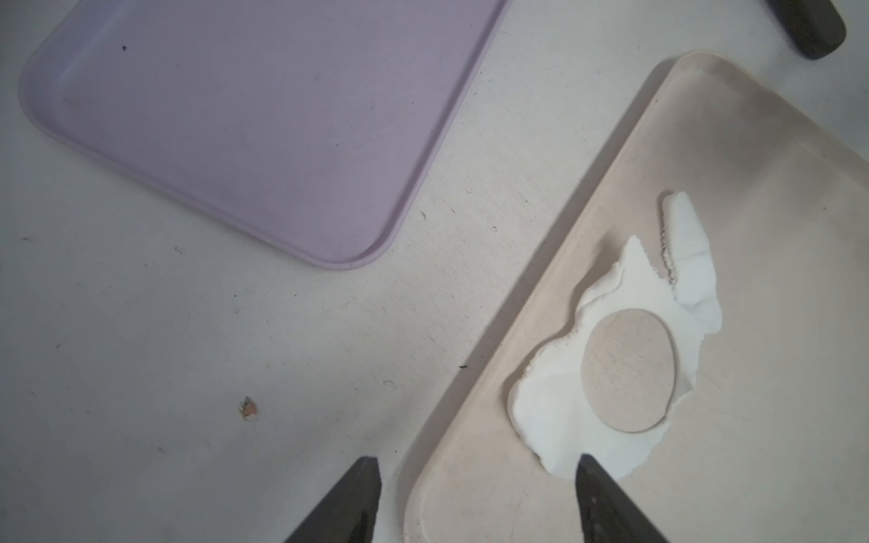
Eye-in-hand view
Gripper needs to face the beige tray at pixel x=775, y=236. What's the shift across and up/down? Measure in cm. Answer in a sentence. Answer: You'd go 24.1 cm right and 1.5 cm up.
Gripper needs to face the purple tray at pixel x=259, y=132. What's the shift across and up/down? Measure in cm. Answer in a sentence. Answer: You'd go 11.7 cm left and 7.9 cm up.
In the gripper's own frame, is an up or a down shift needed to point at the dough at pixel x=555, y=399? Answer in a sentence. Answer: It's down.
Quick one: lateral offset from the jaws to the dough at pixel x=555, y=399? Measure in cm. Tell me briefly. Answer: Looks like 6.6 cm right.
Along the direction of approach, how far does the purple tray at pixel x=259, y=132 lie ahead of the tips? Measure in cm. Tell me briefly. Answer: 14.9 cm ahead.
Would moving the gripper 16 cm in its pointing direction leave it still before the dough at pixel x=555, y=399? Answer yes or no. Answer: No
